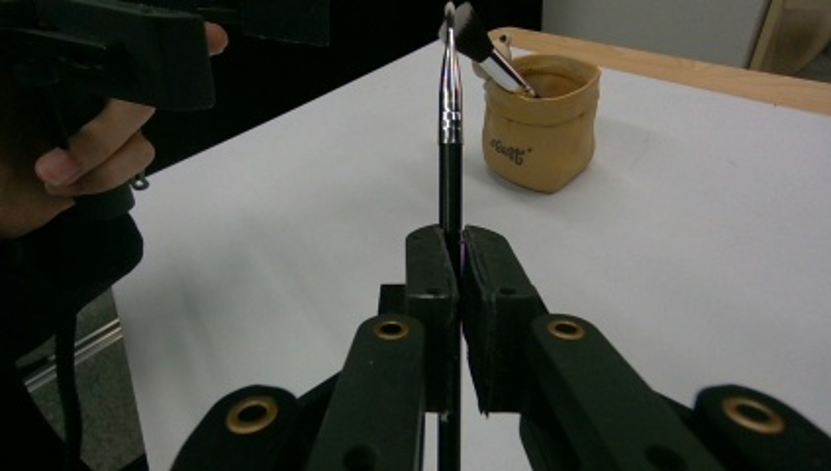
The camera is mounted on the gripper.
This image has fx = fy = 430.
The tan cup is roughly 2.9 inches across.
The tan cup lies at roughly 11.3 inches from the camera.
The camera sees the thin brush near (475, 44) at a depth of 10.1 inches.
